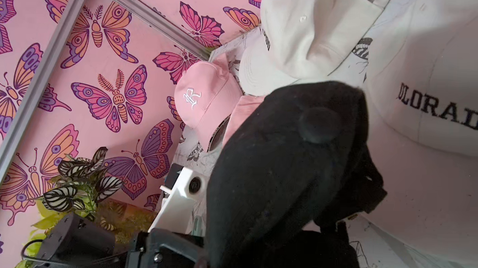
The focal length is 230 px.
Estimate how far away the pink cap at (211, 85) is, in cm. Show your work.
Actual size ~ 17.7 cm
Edge pixels: (187, 125), (227, 60)
Size in the image = sqrt((227 - 187)**2 + (125 - 60)**2) = 76 px
Distance from the camera = focal length * actual size / size in the image = 230 * 17.7 / 76 = 53.6 cm
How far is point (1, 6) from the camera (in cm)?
55.5
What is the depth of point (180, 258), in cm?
21.2
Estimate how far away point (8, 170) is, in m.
0.571
